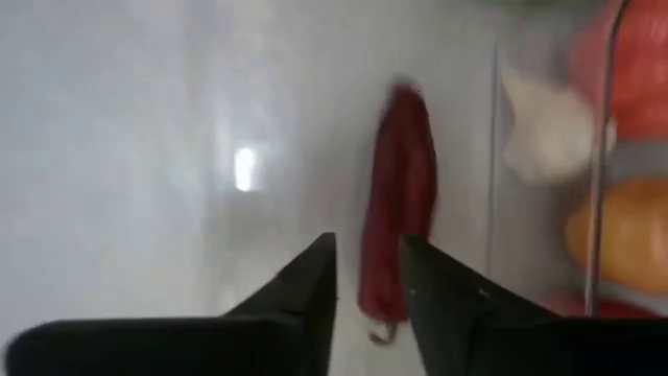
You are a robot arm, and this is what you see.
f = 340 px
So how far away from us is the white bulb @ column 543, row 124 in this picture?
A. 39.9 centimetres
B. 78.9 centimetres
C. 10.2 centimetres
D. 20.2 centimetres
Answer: D.
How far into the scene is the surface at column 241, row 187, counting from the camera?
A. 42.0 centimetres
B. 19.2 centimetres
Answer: B.
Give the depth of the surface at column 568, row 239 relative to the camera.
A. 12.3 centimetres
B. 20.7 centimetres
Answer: B.
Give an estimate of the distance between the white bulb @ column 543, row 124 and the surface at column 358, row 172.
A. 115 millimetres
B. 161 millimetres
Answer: A.
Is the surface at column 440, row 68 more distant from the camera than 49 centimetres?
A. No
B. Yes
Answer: A.
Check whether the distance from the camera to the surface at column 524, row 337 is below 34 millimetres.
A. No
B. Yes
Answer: A.
